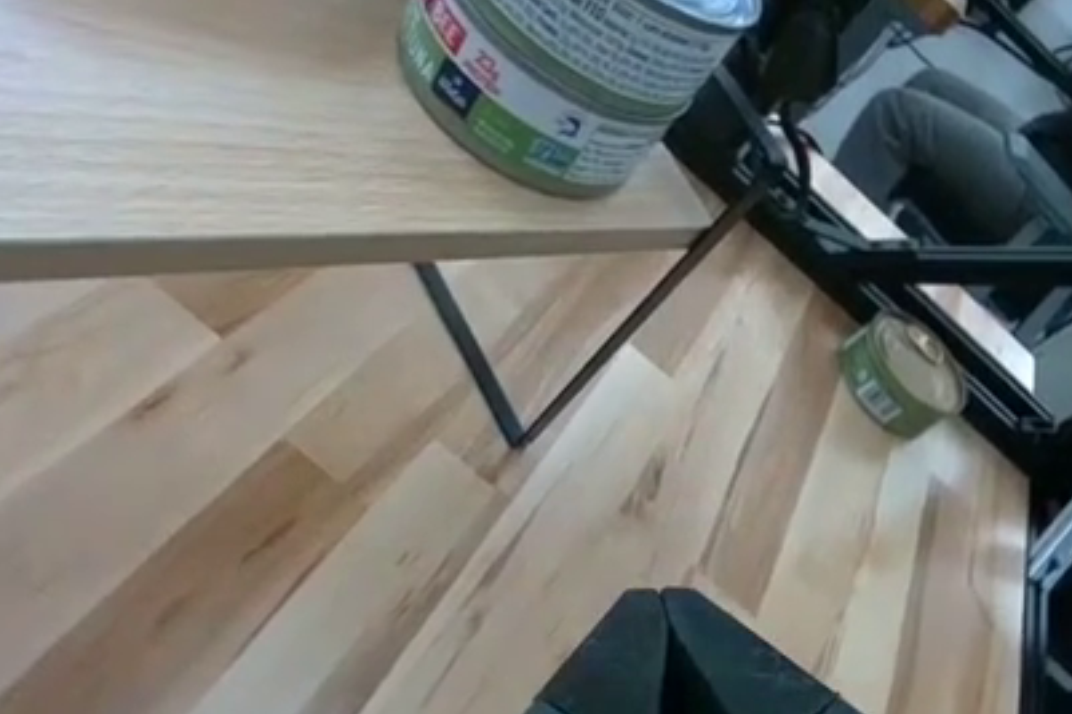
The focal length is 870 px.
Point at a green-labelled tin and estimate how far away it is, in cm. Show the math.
Location: (894, 362)
Opposite edges: (864, 329), (938, 420)
Apparent span = √((938 - 864)² + (420 - 329)²) = 117 px
Physical span ≈ 7.9 cm
Depth = focal length · physical span / apparent span = 870 · 7.9 / 117 = 58.7 cm
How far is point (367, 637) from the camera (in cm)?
31.5
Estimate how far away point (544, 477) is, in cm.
40.1
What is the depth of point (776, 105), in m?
0.58
